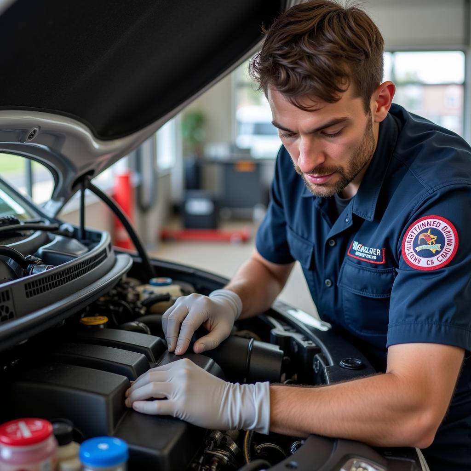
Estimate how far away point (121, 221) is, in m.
1.720
